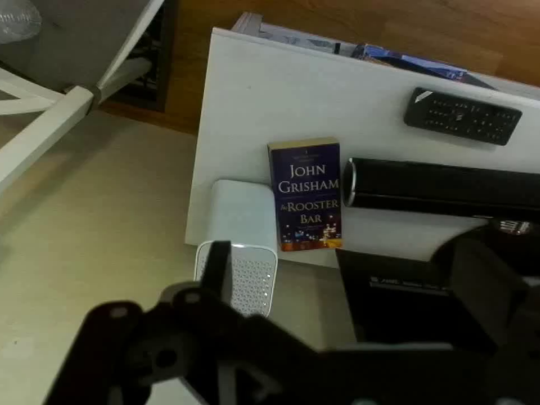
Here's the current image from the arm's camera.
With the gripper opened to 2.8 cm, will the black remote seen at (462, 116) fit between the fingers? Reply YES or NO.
NO
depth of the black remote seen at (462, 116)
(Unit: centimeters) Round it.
60 cm
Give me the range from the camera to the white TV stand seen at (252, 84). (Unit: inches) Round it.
24 in
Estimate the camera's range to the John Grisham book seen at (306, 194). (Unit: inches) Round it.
26 in
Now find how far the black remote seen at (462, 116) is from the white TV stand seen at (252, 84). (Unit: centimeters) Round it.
31 cm
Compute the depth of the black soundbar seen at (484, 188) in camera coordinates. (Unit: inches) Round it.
24 in
